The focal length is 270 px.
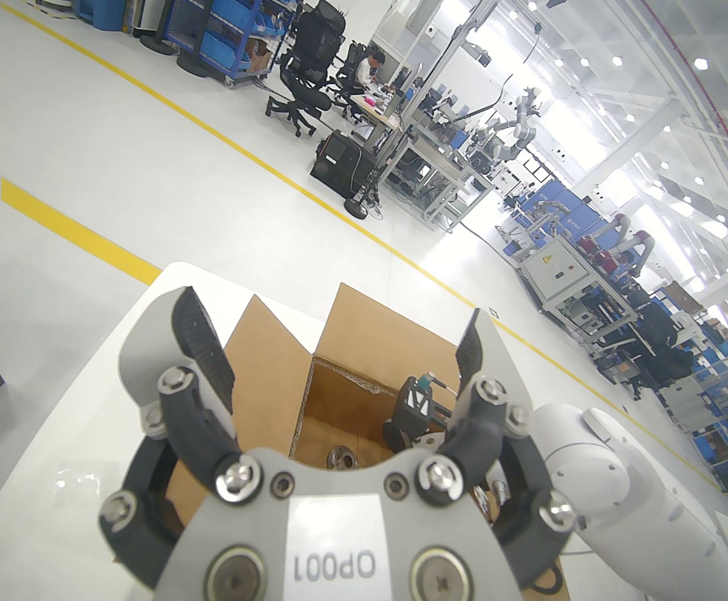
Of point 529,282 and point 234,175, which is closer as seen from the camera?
point 234,175

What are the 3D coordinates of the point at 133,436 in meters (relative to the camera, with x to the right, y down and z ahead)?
(-0.293, 0.191, 0.358)

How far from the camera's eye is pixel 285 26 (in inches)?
126.23

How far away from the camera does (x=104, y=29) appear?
2269mm

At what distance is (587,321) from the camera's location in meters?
4.261

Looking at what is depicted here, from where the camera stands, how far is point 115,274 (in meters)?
1.121

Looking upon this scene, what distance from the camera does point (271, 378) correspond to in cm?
32.7

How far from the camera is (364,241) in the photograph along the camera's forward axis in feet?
8.154

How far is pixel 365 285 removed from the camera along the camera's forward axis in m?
2.067

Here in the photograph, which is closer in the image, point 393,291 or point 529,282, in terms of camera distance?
point 393,291

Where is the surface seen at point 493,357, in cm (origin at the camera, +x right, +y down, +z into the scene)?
(5.6, 2.3, 10.3)

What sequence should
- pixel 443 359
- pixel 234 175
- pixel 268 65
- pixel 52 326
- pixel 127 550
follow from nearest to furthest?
pixel 127 550 < pixel 443 359 < pixel 52 326 < pixel 234 175 < pixel 268 65

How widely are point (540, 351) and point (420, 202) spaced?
101.69 inches

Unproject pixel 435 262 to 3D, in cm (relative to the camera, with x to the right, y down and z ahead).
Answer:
(102.5, -41.0, 311.7)

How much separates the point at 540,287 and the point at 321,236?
391.1 centimetres

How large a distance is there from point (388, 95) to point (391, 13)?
226.6 centimetres

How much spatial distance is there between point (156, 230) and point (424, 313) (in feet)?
6.339

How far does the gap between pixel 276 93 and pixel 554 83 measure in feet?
18.542

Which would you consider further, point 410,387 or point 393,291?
point 393,291

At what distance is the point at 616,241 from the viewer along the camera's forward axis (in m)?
4.030

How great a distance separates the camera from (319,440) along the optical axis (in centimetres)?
46.1

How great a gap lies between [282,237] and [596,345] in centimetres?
529.3

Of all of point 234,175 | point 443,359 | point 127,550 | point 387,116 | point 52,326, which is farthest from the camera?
point 387,116
